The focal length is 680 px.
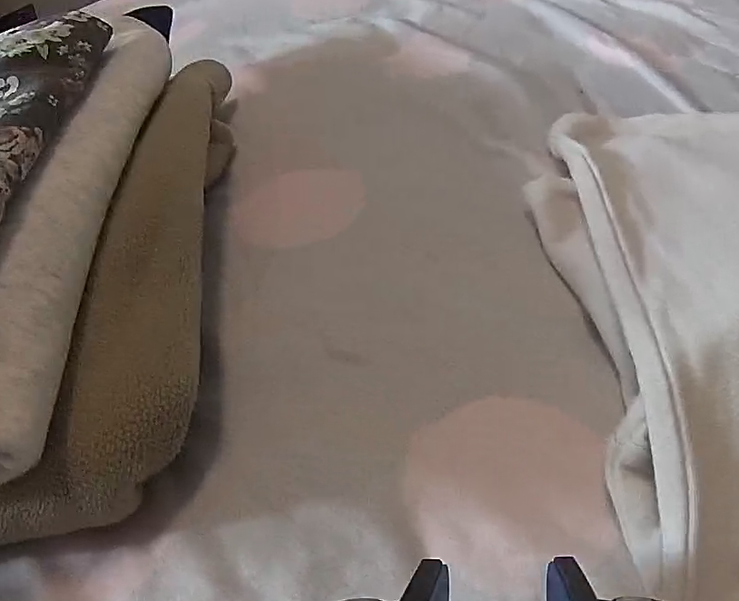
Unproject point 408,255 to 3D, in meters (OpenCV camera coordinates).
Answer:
(0.017, -0.020, 0.299)

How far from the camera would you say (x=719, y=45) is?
0.44 metres

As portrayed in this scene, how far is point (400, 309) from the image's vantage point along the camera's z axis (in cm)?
27.5

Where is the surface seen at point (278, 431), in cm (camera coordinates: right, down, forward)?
(-3.4, 4.6, 24.2)

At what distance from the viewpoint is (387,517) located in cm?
21.0

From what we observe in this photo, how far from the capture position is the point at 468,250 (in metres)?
0.29

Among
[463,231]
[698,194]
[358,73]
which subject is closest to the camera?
[698,194]

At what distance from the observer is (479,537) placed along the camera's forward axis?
0.20m

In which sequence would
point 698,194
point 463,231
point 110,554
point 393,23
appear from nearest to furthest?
point 110,554
point 698,194
point 463,231
point 393,23

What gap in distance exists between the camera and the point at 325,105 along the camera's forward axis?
425 millimetres

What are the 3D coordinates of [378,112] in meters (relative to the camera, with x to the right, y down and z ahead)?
(0.002, -0.115, 0.404)

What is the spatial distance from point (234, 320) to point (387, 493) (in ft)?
0.37

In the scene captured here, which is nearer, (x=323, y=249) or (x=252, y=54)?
(x=323, y=249)

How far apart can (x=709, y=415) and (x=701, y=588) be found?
0.05 m

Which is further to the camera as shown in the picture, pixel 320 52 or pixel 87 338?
pixel 320 52

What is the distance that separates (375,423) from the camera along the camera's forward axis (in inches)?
9.33

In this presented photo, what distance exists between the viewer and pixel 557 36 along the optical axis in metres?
0.47

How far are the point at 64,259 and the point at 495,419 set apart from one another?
0.17 metres

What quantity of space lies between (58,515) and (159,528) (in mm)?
37

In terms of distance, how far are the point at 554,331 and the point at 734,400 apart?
0.08 m

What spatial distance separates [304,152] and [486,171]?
0.11 metres

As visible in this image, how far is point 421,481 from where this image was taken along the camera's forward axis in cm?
21.7

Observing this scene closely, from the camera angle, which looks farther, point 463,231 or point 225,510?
point 463,231
